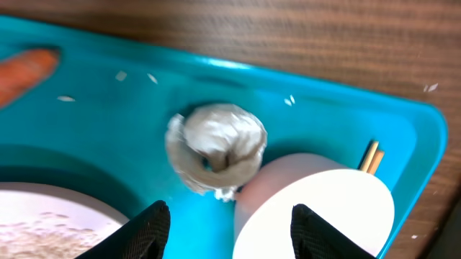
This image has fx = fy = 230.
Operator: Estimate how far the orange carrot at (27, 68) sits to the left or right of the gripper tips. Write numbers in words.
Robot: left by ten centimetres
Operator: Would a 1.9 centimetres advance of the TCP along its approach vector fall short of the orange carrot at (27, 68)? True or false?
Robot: true
